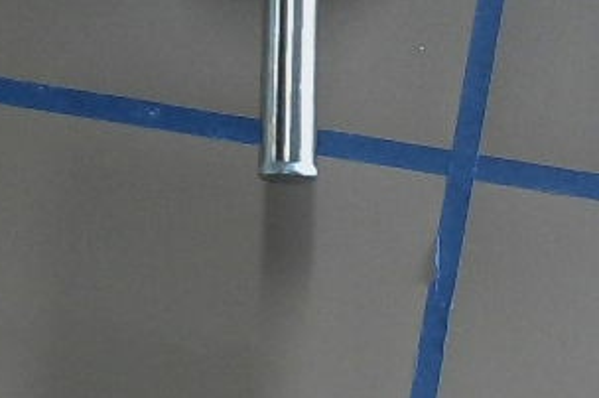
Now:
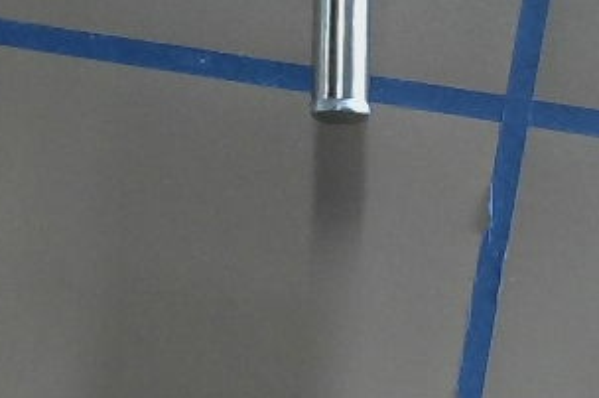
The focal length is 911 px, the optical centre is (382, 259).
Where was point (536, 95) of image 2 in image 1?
[482, 150]
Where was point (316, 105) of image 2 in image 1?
[264, 166]
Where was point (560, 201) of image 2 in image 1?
[504, 254]
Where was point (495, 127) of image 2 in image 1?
[441, 180]
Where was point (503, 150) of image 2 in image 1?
[449, 203]
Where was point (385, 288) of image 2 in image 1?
[333, 339]
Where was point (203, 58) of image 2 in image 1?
[153, 110]
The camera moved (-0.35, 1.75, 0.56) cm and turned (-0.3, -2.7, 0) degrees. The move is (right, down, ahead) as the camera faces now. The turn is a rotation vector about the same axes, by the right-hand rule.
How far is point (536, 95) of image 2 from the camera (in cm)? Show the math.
Match in image 1: (482, 150)
Lens distortion: small
Corrected for the turn = (482, 150) rotated by (0.3, 2.7, 0) degrees = (526, 144)
Disparity in y = 144 - 95 = 49 px
Pixels from centre = 144 - 259 = -115 px
Depth = (focal length * move down - pixels from centre * move ahead) / disparity = (911 * 1.75 - (-115) * 0.56) / 49 = (1594.25 - (-64.4)) / 49 = 1658.65 / 49 = 33.9 cm
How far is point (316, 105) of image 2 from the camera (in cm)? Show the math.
Match in image 1: (264, 166)
Lens distortion: small
Corrected for the turn = (264, 166) rotated by (0.3, 2.7, 0) degrees = (307, 162)
Disparity in y = 162 - 105 = 57 px
Pixels from centre = 162 - 259 = -97 px
Depth = (focal length * move down - pixels from centre * move ahead) / disparity = (911 * 1.75 - (-97) * 0.56) / 57 = (1594.25 - (-54.32)) / 57 = 1648.57 / 57 = 28.9 cm
